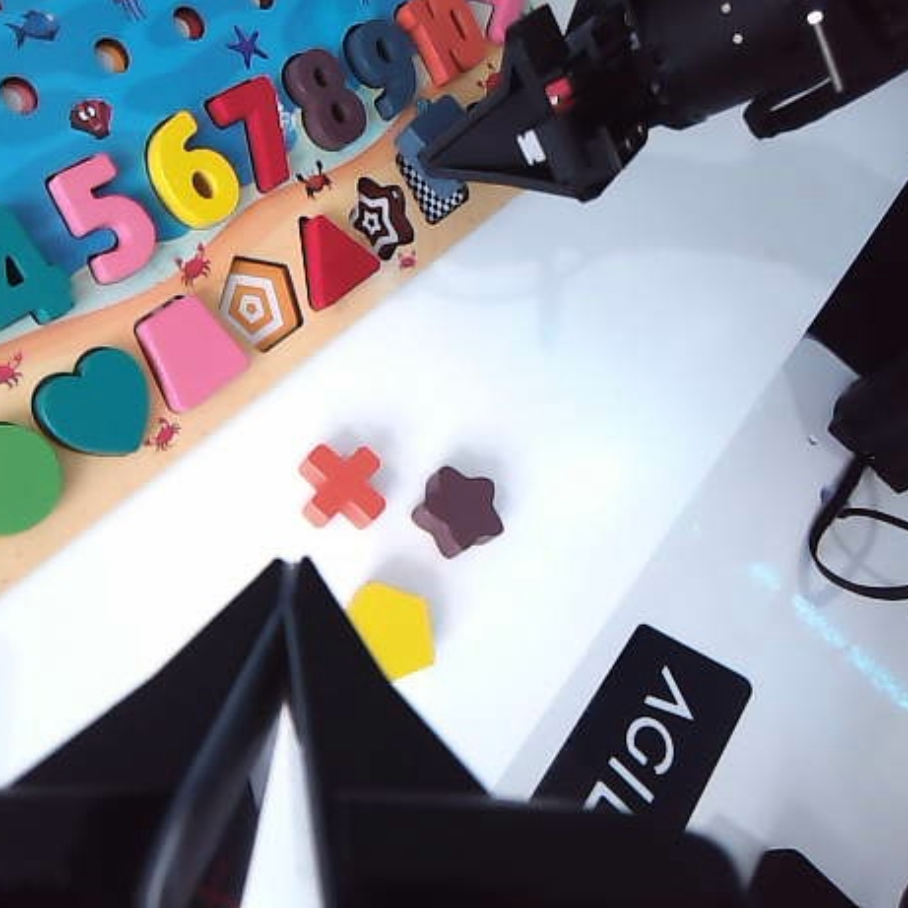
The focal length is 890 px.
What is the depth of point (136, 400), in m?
0.282
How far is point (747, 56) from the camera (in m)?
0.263
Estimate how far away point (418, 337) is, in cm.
36.2
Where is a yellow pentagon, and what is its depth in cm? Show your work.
Location: (390, 629)
Endpoints: (371, 582), (424, 667)
Apparent span = sqrt((424 - 371)^2 + (667 - 582)^2) = 100 px
Actual span: about 3.3 cm
Distance = focal length * actual span / apparent span = 890 * 3.3 / 100 = 29.4 cm
